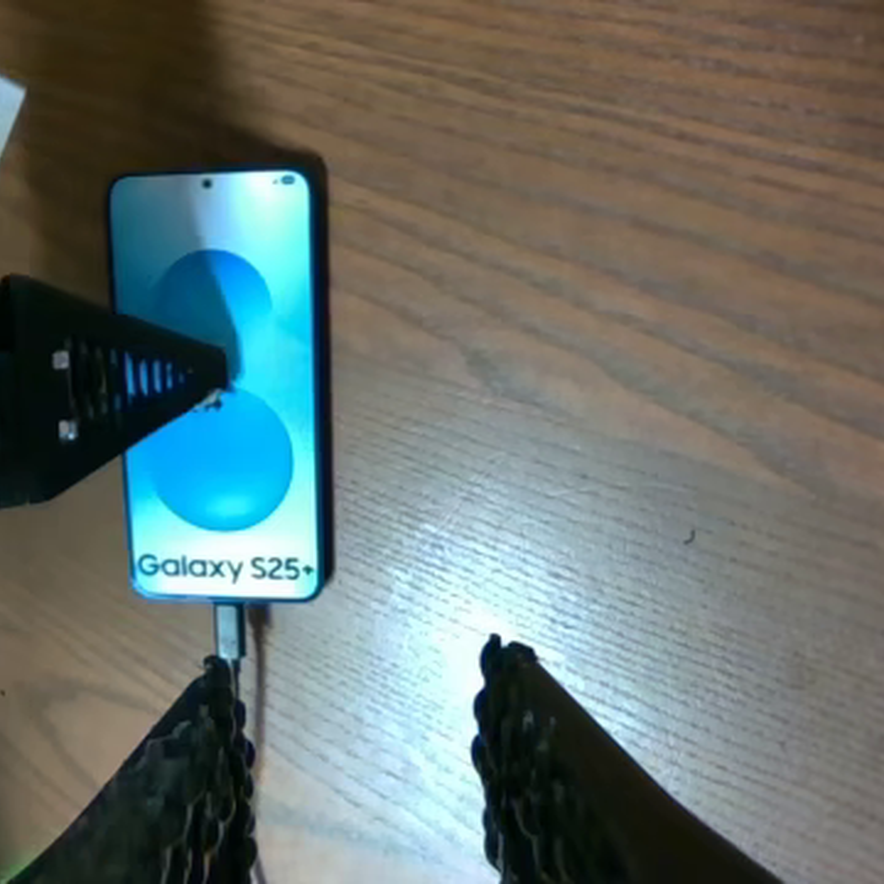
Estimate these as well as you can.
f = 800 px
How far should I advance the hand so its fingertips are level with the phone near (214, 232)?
about 20.8 centimetres
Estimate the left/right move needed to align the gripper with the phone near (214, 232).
left by 4.3 centimetres
